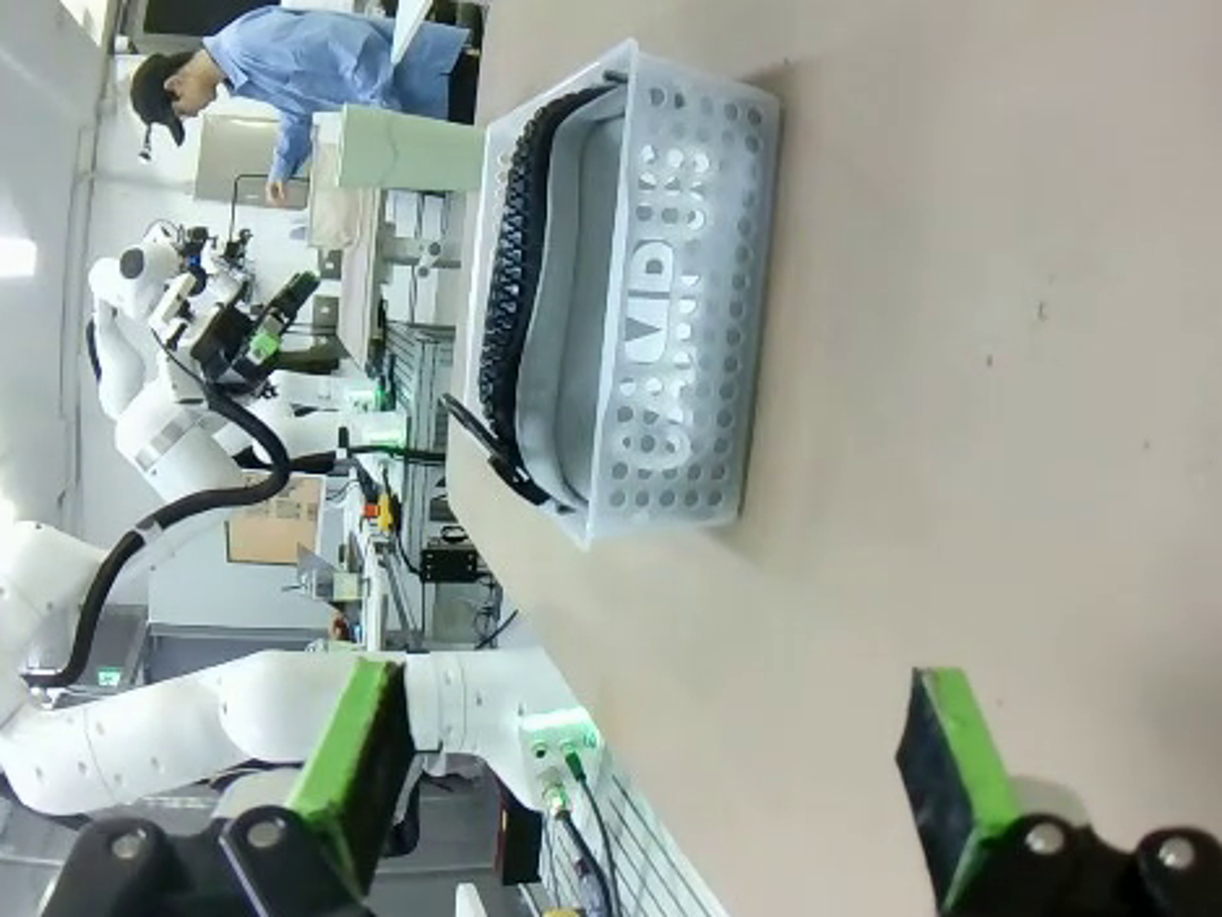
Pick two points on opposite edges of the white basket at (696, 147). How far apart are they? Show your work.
Physical size ≈ 19.8 cm
Opposite edges: (592, 541), (640, 54)
Apparent size = √((640 − 592)² + (541 − 54)²) = 489 px
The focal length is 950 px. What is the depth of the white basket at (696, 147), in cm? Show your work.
Depth = focal length × physical size / apparent size = 950 × 19.8 / 489 = 38.5 cm
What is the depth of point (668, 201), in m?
0.381
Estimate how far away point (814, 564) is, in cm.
39.7
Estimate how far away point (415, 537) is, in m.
2.111
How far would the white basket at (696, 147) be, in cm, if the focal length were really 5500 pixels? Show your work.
Depth = focal length × physical size / apparent size = 5500 × 19.8 / 489 = 222.7 cm
